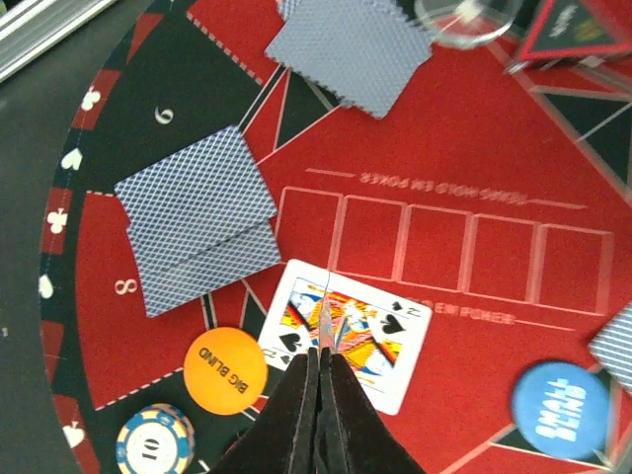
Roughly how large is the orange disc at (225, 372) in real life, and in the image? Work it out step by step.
Actual size ≈ 4.8 cm
Opposite edges: (225, 328), (225, 414)
Apparent size = 414 − 328 = 86 px
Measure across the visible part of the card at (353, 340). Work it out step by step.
Actual size ≈ 8.6 cm
Opposite edges: (270, 309), (415, 363)
Apparent size = √((415 − 270)² + (363 − 309)²) = 155 px
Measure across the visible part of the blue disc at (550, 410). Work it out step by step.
Actual size ≈ 4.8 cm
Opposite edges: (512, 410), (608, 410)
Apparent size = 608 − 512 = 96 px
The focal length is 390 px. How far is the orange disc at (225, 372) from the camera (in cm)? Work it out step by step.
Distance from the camera = focal length × actual size / apparent size = 390 × 4.8 / 86 = 21.8 cm
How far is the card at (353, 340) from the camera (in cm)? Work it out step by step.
Distance from the camera = focal length × actual size / apparent size = 390 × 8.6 / 155 = 21.6 cm
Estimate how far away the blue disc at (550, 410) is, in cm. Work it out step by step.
Distance from the camera = focal length × actual size / apparent size = 390 × 4.8 / 96 = 19.5 cm
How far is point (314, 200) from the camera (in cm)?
23.1
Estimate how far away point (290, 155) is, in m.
0.236
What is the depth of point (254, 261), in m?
0.223
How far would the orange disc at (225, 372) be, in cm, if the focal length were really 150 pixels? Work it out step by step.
Distance from the camera = focal length × actual size / apparent size = 150 × 4.8 / 86 = 8.4 cm
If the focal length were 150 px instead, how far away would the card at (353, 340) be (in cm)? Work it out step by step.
Distance from the camera = focal length × actual size / apparent size = 150 × 8.6 / 155 = 8.3 cm
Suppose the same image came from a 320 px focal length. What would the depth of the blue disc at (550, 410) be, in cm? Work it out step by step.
Distance from the camera = focal length × actual size / apparent size = 320 × 4.8 / 96 = 16.0 cm
